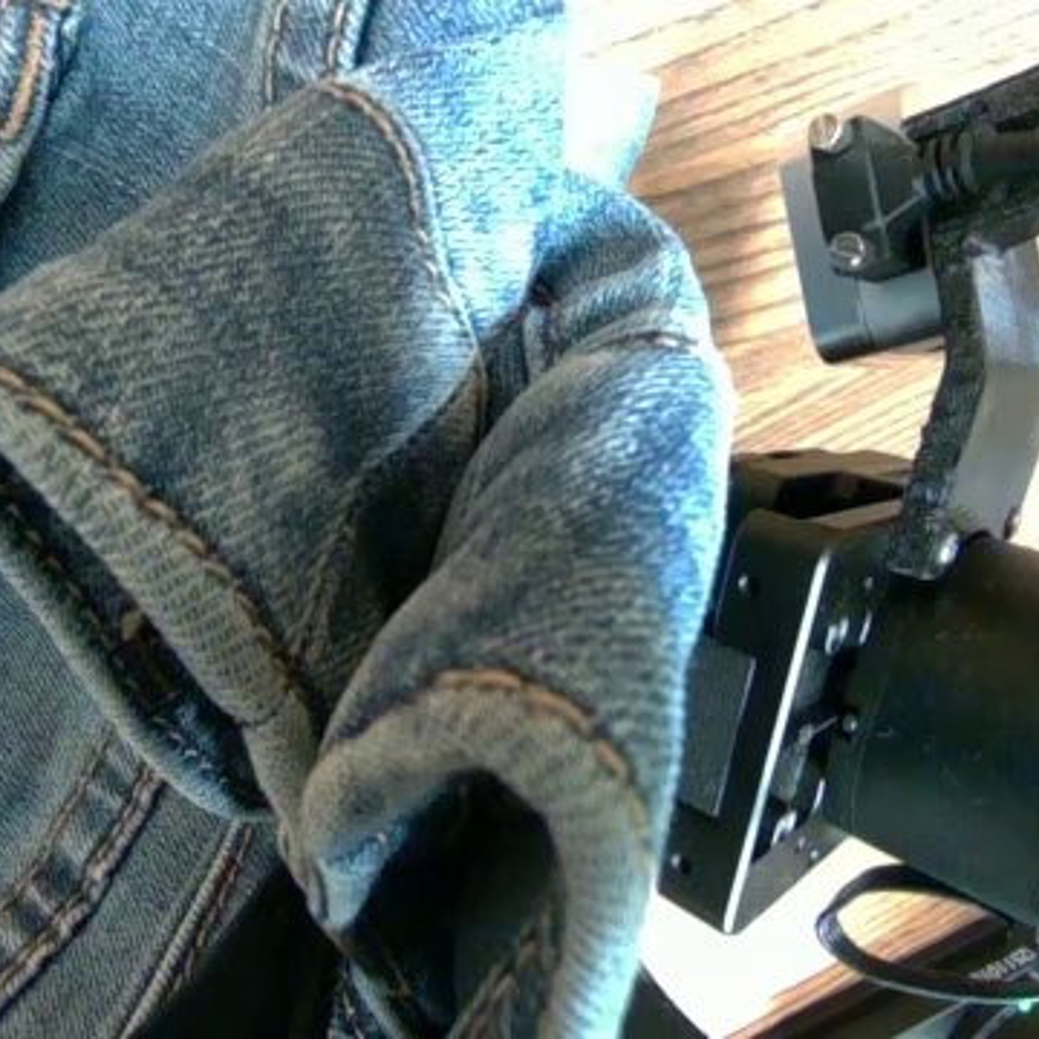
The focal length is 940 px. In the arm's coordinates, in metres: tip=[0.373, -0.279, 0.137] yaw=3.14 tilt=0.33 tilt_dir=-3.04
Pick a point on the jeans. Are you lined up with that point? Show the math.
Jeans: pixel (373, 434)
Spot straight below the gripper: (228, 425)
Error right in the picture ≈ 0.003 m
Error up in the picture ≈ 0.036 m
Picture right, in the arm's axes = (cos(yaw), sin(yaw)) = (cos(3.14), sin(3.14)) = (-1.000, 0.002)
Picture up, in the arm's axes = (-sin(yaw), cos(yaw)) = (-0.002, -1.000)
Move = error right × picture right + error up × picture up = 0.003 × (-1.000, 0.002) + 0.036 × (-0.002, -1.000) = (-0.003, -0.036) m
Goal = tip + move = (0.373, -0.279) + (-0.003, -0.036) = (0.370, -0.315) m
Distance to move = √((-0.003)² + (-0.036)²) = 0.036 m
Lined up (within 0.02 m)? 0.036 ≥ 0.02, so no
